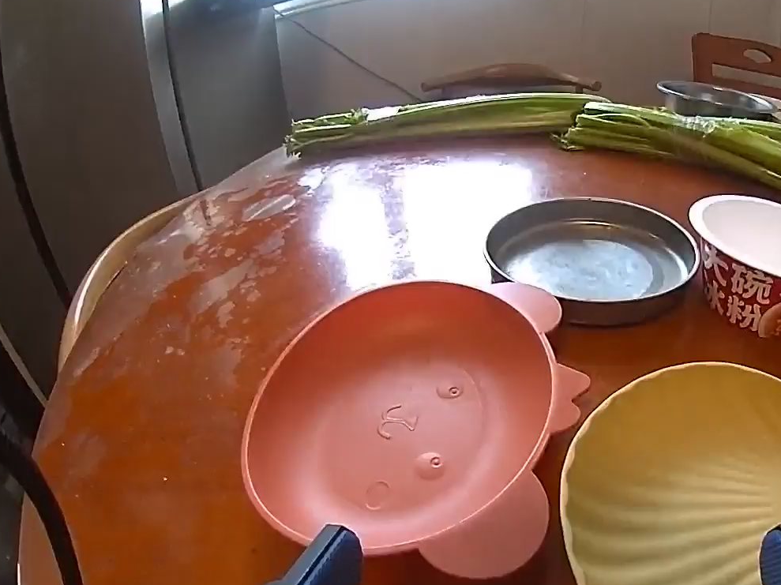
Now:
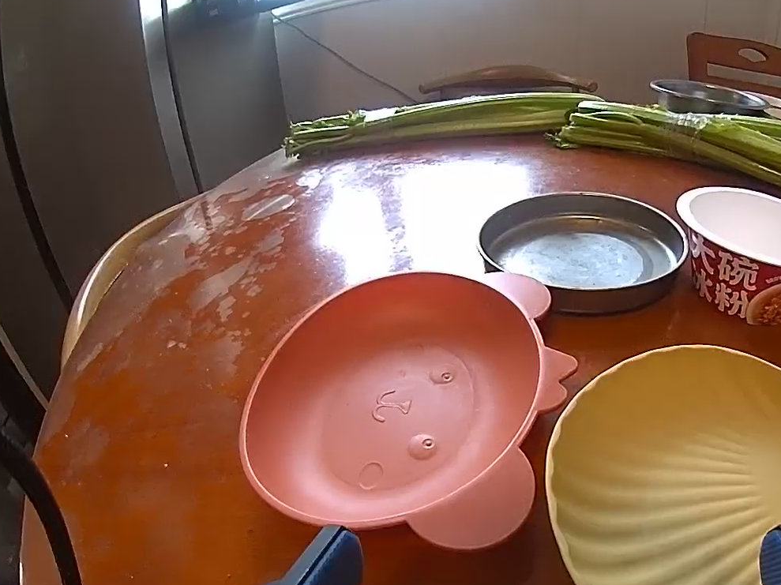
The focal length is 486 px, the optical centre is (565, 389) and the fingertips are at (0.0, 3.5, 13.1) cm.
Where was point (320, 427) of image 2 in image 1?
[324, 442]
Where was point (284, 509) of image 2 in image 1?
[287, 532]
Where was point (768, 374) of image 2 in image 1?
out of view
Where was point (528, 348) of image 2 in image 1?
[539, 363]
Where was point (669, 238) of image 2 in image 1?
[679, 247]
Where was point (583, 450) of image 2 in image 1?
[597, 472]
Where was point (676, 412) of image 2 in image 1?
[691, 432]
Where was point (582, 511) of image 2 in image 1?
[596, 537]
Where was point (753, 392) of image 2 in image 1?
[768, 412]
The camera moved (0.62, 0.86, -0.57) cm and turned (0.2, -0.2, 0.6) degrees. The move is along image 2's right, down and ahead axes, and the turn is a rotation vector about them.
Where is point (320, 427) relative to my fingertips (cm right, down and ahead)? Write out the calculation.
Match in image 1: (324, 442)
Lens distortion: too large to triangulate
Depth ≈ 20.4 cm
Right of the camera ≈ -11.3 cm
Down from the camera ≈ 1.7 cm
From the fingertips = (right, down, depth) - fingertips = (-11.3, 1.7, 20.4) - (0.0, 3.5, 13.1) = (-11.3, -1.8, 7.3) cm
Between the fingers? no
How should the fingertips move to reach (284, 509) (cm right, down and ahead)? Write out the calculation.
Match in image 1: (287, 532)
Lens distortion: too large to triangulate
Depth ≈ 14.8 cm
Right of the camera ≈ -10.0 cm
Down from the camera ≈ 4.3 cm
From the fingertips = (right, down, depth) - fingertips = (-10.0, 4.3, 14.8) - (0.0, 3.5, 13.1) = (-10.0, 0.8, 1.7) cm
Between the fingers? no
